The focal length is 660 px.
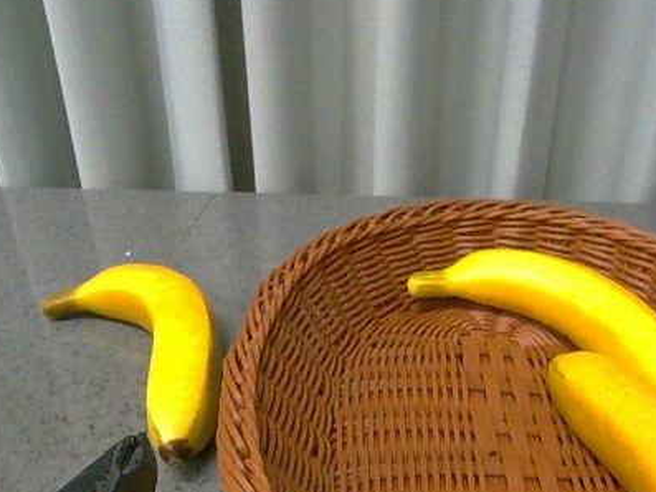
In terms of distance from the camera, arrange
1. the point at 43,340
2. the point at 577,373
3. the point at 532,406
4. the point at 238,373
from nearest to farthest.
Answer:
the point at 238,373 < the point at 577,373 < the point at 532,406 < the point at 43,340

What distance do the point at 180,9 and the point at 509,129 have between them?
12.36 inches

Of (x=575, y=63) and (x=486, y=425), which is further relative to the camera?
(x=575, y=63)

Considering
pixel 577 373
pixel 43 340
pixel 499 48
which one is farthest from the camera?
pixel 499 48

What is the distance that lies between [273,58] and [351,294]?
0.952ft

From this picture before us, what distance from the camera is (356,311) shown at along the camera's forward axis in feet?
1.284

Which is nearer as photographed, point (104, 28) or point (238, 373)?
point (238, 373)

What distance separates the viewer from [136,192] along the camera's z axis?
646 millimetres

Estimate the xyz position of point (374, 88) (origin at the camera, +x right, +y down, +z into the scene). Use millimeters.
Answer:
(43, -144, 618)

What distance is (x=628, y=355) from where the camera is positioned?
319 millimetres

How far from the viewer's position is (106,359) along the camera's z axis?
0.391 meters

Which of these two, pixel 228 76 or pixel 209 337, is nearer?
pixel 209 337

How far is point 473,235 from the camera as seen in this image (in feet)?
1.388

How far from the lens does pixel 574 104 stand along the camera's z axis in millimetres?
630

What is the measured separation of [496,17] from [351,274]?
1.067 ft

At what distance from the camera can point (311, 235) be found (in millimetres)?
553

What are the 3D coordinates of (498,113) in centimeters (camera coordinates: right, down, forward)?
(16.1, -12.5, 62.7)

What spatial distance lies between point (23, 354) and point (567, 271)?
12.92 inches

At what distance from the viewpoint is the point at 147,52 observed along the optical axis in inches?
25.48

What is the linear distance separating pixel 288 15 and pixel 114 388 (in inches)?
14.45

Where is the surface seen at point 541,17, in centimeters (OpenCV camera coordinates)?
(18.1, -19.4, 56.8)

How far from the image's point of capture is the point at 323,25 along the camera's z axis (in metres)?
0.606

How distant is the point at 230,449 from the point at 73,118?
0.496 m
